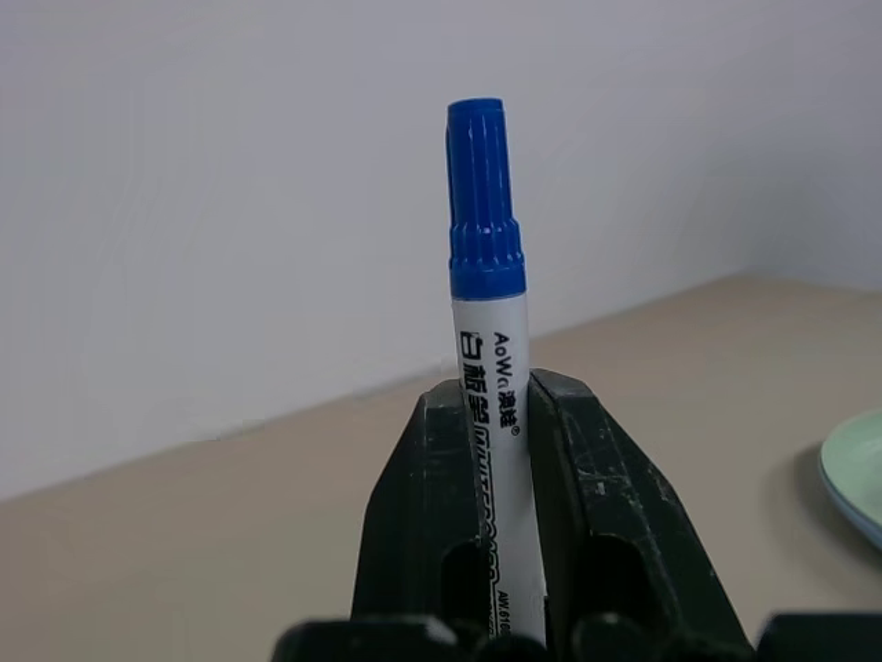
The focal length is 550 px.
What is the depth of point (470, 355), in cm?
9.3
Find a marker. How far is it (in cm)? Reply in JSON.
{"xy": [488, 276], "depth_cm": 8.8}
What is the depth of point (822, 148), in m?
0.844
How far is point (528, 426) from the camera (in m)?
0.094
